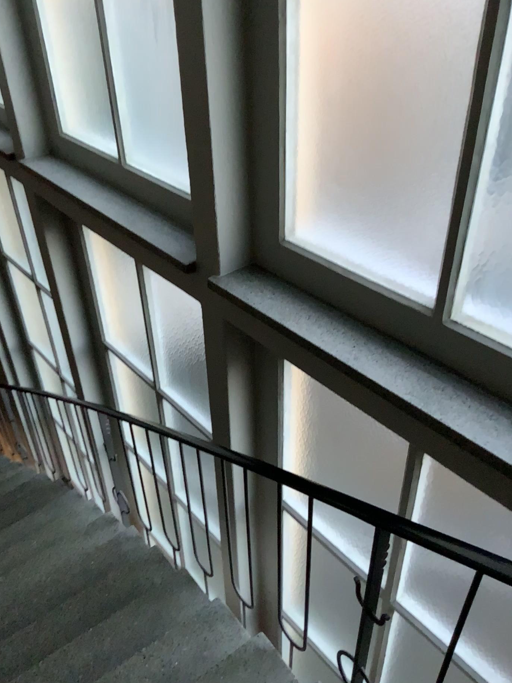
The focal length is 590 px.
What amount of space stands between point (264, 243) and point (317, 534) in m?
1.25

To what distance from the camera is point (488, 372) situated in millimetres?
1479

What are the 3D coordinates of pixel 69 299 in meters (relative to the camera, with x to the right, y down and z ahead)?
(-1.12, -0.25, 3.55)

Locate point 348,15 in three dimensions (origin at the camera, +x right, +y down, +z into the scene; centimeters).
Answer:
(23, -79, 143)

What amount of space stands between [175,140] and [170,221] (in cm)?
32

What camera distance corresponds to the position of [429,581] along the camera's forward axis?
2.12 m

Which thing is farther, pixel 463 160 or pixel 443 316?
pixel 443 316

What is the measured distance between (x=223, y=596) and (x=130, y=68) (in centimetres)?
239

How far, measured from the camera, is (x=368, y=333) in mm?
1703

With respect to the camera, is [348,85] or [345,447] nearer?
[348,85]

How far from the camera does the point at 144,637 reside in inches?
96.9

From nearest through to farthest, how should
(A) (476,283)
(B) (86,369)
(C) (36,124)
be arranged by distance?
(A) (476,283), (C) (36,124), (B) (86,369)

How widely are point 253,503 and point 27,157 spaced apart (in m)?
2.14

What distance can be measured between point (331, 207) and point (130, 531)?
8.10 feet

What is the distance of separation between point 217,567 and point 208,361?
1.20 meters

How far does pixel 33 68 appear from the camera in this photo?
114 inches

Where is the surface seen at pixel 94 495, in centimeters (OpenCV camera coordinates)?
(-108, 103, 398)

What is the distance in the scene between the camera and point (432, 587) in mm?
2100

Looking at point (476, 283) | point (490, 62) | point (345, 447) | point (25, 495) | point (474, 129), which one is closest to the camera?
point (490, 62)

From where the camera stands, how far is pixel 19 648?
2640mm

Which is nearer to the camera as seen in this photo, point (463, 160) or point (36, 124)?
point (463, 160)

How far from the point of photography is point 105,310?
3.67m

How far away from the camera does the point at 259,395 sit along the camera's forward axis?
2.41 m
